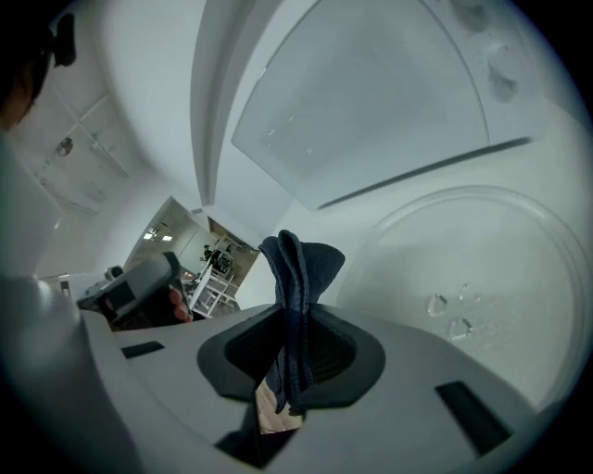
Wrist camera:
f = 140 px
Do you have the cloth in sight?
Yes.
